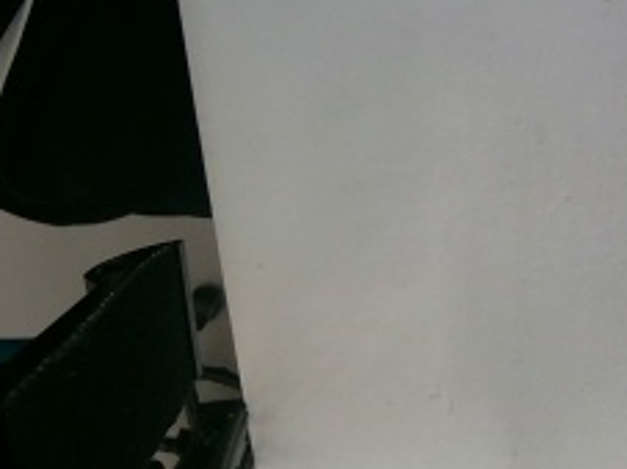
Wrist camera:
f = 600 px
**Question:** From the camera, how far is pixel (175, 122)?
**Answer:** It's about 38.1 cm away.

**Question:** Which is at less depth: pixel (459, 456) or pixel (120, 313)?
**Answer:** Pixel (120, 313) is closer.

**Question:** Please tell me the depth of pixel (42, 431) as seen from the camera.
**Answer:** Depth: 7.0 cm.

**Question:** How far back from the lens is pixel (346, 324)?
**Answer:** Maybe 30.0 cm.

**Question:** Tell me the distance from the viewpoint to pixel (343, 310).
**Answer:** Close to 29.8 cm.

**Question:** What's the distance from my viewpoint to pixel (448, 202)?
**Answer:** The camera is 27.3 cm from pixel (448, 202).

